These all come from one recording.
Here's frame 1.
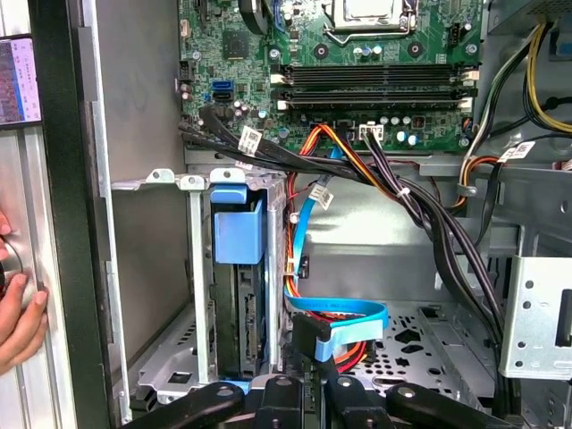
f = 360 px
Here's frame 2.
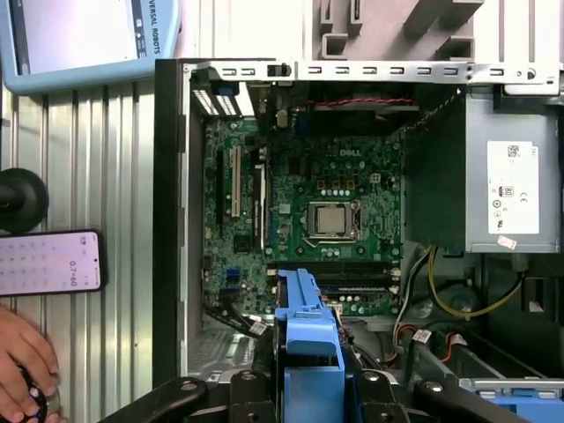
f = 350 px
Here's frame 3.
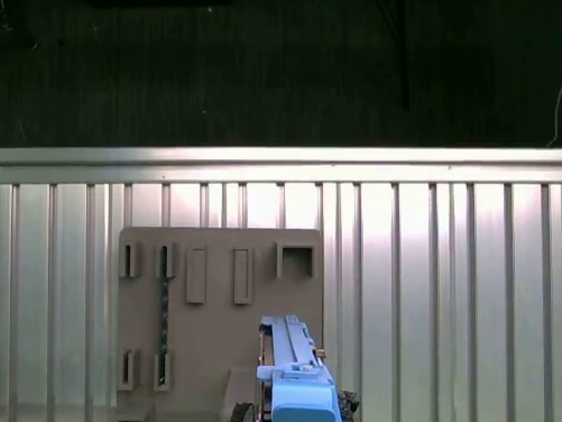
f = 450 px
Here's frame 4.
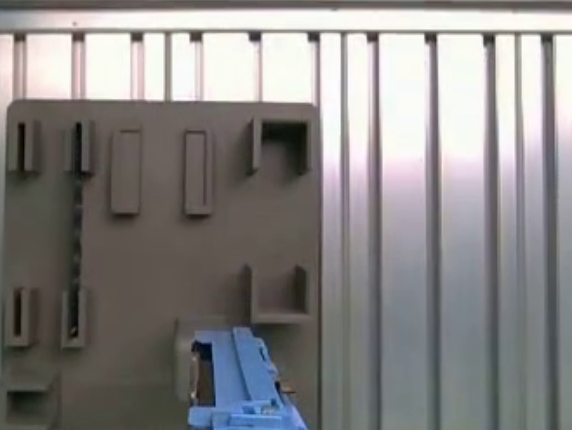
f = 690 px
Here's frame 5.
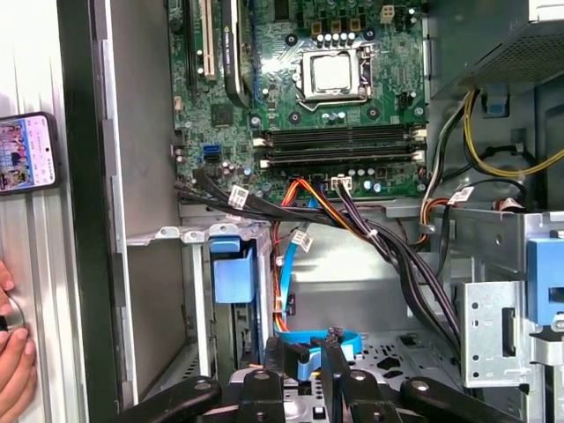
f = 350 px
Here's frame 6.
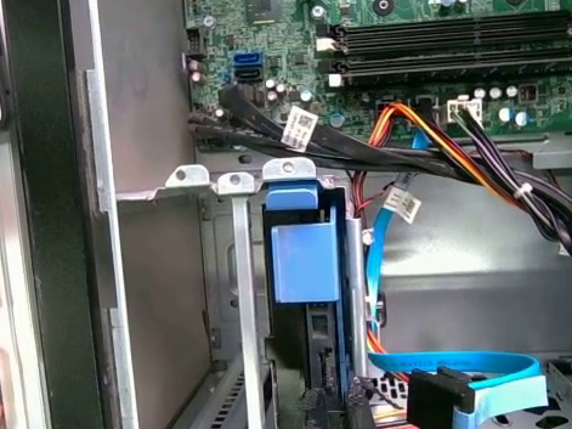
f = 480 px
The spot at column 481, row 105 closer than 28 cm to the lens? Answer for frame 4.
no
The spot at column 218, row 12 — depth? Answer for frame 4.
46.0 cm
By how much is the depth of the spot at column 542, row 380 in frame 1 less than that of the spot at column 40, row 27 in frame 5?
18.1 cm
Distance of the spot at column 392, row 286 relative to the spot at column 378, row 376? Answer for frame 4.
6.1 cm
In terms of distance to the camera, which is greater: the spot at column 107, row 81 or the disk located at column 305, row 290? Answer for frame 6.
the spot at column 107, row 81
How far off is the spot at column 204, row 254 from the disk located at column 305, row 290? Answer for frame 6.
17.4 cm
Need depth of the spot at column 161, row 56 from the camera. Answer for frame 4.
45.4 cm
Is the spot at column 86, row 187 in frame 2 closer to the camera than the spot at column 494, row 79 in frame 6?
no
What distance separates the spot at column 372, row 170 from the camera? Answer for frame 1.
25.6 cm
